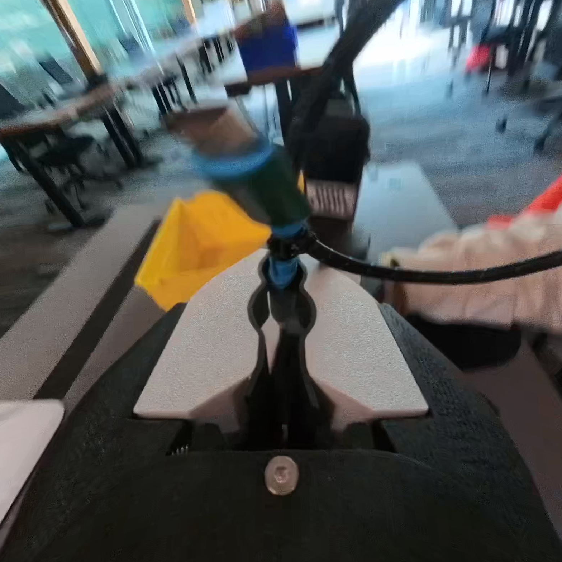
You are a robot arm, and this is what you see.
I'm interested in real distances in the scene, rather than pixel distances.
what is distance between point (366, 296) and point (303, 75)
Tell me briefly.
Between point (366, 296) and point (303, 75), the distance is 1682 millimetres.

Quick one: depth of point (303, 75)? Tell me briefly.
Point (303, 75) lies at roughly 1423 millimetres from the camera.

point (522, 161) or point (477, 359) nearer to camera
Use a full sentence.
Looking at point (522, 161) and point (477, 359), what sits nearer the lens is point (477, 359).

